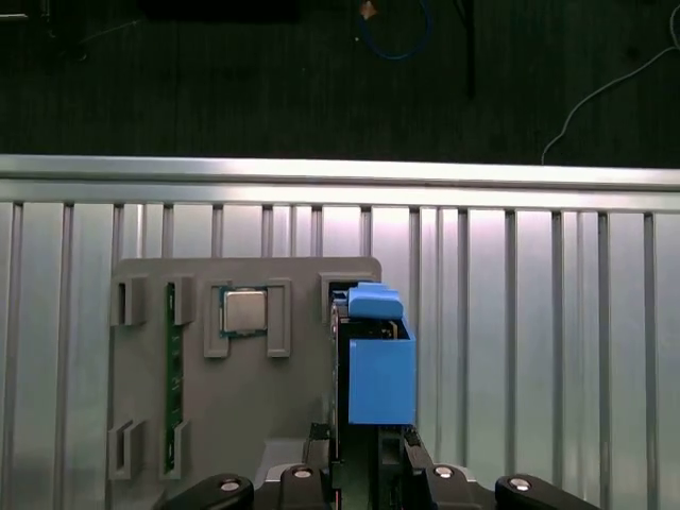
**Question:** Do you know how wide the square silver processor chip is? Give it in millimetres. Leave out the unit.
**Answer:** 31

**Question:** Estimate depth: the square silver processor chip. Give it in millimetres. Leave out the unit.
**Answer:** 317

